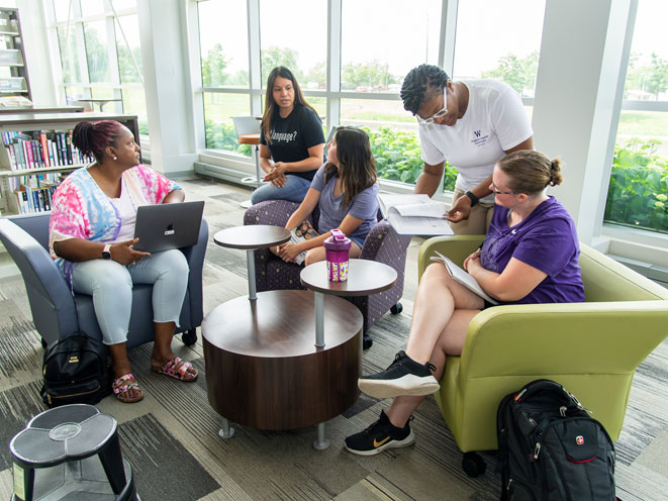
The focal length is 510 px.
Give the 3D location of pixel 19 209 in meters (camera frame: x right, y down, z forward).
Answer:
(-2.30, -0.30, 3.72)

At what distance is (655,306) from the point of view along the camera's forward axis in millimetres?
1498

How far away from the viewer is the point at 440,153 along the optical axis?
7.97 ft

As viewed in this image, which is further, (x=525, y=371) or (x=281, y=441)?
(x=281, y=441)

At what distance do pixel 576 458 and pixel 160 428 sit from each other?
1499 millimetres

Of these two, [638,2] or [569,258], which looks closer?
[569,258]

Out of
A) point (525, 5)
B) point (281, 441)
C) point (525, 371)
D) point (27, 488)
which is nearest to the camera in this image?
point (27, 488)

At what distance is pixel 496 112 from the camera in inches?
82.4

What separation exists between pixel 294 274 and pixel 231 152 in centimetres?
459

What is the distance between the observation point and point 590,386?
1.64 m

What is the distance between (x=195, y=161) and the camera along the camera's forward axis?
23.6 feet

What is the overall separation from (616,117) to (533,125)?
0.55 meters

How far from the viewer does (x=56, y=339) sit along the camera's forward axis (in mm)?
2175

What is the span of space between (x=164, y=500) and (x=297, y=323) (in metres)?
0.75

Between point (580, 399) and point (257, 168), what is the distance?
188 inches

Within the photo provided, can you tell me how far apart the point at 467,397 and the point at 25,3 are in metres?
10.9

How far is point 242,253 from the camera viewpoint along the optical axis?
4.12m

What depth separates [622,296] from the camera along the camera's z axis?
5.63 feet

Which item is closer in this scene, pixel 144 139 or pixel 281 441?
pixel 281 441

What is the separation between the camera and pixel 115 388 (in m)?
2.20

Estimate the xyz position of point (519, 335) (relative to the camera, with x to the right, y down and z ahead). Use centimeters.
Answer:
(56, 26, 153)

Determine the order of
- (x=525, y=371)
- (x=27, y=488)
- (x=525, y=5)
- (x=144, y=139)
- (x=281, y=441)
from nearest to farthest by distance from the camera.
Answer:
(x=27, y=488), (x=525, y=371), (x=281, y=441), (x=525, y=5), (x=144, y=139)

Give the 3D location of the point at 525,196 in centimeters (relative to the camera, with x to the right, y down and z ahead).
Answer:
(65, -18, 171)
